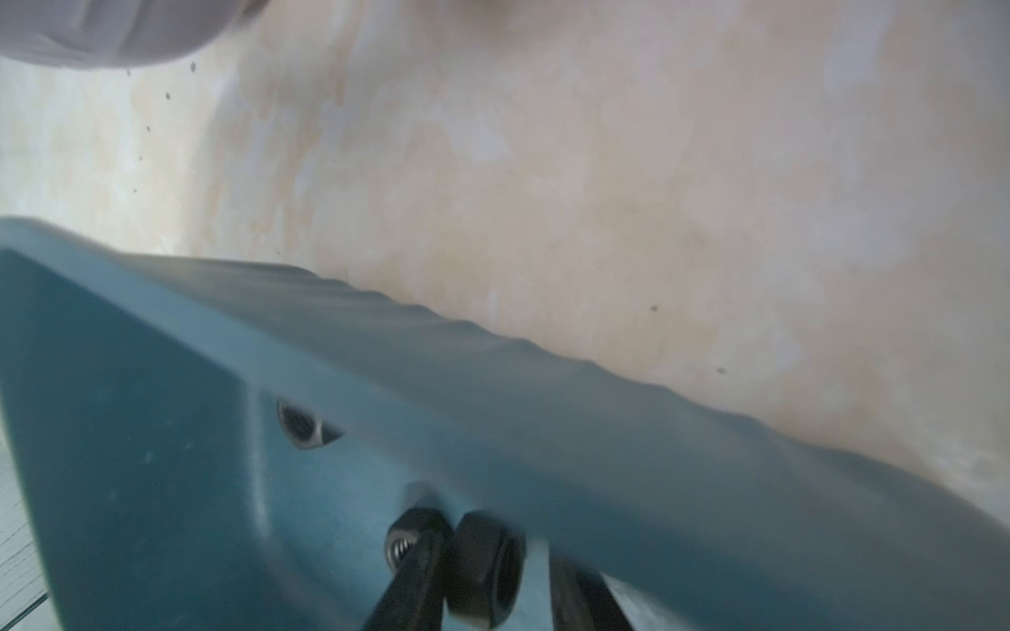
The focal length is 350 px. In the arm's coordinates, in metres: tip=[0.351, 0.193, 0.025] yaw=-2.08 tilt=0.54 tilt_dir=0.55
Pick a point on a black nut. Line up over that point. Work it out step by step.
Black nut: pixel (489, 548)
Where the gripper would land: (500, 538)
Gap right in the picture ≈ 0.000 m
Gap up in the picture ≈ 0.001 m
Picture right, in the arm's axes = (cos(yaw), sin(yaw)) = (cos(-2.08), sin(-2.08)) = (-0.487, -0.873)
Picture up, in the arm's axes = (-sin(yaw), cos(yaw)) = (0.873, -0.487)
Move = gap right × picture right + gap up × picture up = 0.000 × (-0.487, -0.873) + 0.001 × (0.873, -0.487) = (0.001, 0.000) m
New position = tip + move = (0.351, 0.193) + (0.001, 0.000) = (0.352, 0.193) m
Length of the move = √(0.001² + 0.000²) = 0.001 m
Lined up before the move (within 0.02 m)? 0.001 < 0.02, so yes
